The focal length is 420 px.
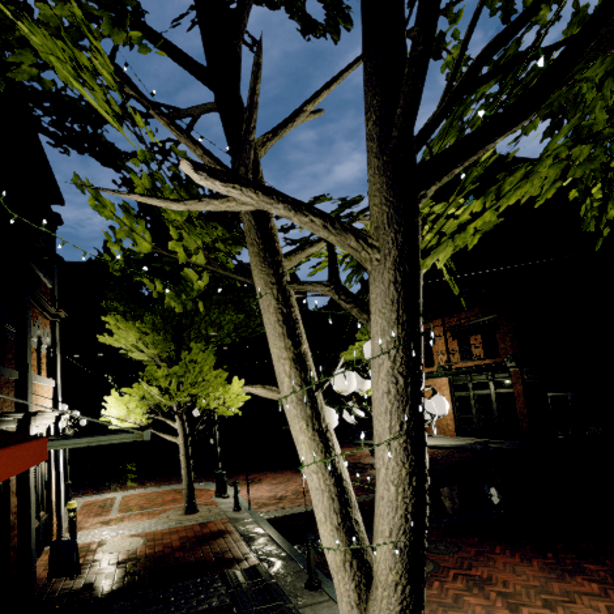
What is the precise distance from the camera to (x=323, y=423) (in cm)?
329

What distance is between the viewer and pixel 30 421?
785 cm

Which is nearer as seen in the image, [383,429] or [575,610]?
[383,429]

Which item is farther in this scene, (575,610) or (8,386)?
(8,386)

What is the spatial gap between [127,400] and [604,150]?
12.3m

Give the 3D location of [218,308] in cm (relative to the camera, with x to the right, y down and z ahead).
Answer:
(-267, 12, 1235)

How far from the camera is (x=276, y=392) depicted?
3.51 m

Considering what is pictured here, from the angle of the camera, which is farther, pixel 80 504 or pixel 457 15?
pixel 80 504

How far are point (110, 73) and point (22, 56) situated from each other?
2.49 ft

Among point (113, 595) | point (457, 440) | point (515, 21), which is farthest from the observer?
point (457, 440)

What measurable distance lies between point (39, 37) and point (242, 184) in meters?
1.14

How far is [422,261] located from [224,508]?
1161 centimetres

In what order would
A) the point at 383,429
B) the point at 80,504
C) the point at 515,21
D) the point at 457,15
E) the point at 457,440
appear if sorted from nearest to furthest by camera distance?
the point at 383,429, the point at 515,21, the point at 457,15, the point at 80,504, the point at 457,440

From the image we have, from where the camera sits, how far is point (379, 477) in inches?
108

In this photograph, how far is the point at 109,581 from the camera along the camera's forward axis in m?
7.30

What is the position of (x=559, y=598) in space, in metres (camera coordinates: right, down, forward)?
(3.75, 4.39, 6.17)

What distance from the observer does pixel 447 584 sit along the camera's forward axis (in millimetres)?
6788

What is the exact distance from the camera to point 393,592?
257 centimetres

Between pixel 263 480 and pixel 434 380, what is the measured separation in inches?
540

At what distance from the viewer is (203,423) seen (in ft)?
40.3

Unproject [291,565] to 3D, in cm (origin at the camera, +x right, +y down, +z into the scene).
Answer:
(-30, 499, 759)

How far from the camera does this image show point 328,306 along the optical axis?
90.6 feet

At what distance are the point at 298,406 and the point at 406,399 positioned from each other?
3.26 ft
